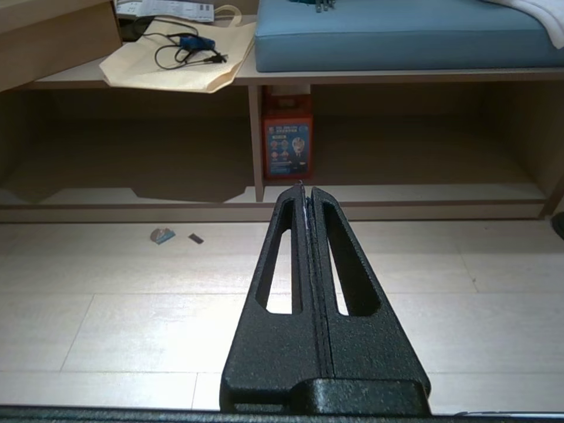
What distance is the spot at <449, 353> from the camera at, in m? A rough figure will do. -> around 0.80m
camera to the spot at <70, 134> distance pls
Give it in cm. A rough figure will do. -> around 133cm
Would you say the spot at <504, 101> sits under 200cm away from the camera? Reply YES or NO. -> YES
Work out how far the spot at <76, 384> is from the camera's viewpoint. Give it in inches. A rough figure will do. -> around 29in
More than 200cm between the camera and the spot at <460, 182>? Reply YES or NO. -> NO
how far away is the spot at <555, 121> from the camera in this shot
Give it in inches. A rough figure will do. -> around 40in
